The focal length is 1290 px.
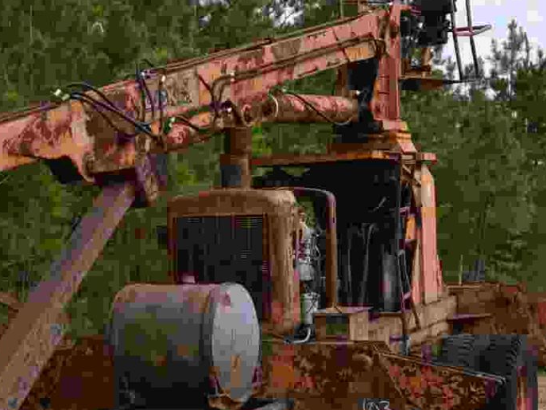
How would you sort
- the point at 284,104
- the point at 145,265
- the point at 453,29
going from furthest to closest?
the point at 145,265 > the point at 453,29 > the point at 284,104

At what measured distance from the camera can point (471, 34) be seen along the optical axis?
1174 centimetres

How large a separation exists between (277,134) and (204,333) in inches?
456

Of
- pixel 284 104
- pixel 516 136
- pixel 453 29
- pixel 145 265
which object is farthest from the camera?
pixel 516 136

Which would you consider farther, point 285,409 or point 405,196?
point 405,196

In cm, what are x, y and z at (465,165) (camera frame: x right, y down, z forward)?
(363, -72, 2517)

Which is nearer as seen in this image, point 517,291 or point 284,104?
point 284,104

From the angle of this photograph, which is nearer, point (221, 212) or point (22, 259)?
point (221, 212)

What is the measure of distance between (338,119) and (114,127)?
3.26 metres

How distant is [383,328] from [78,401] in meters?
2.53

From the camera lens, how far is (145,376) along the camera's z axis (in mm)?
8112

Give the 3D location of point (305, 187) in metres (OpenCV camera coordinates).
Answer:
(0.26, -0.14, 10.80)

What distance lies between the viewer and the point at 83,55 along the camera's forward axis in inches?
595

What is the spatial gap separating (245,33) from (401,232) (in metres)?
11.4

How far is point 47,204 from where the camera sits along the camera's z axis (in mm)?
14059

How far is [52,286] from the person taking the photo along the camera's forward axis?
684cm

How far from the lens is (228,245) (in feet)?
30.4

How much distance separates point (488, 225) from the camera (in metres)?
25.9

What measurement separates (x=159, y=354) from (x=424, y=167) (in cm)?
435

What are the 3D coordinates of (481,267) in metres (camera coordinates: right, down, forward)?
(4.44, 1.35, 28.22)

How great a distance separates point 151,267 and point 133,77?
6.75 m

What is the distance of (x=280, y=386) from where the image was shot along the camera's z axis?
8433 millimetres

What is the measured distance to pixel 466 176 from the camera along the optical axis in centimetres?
2516
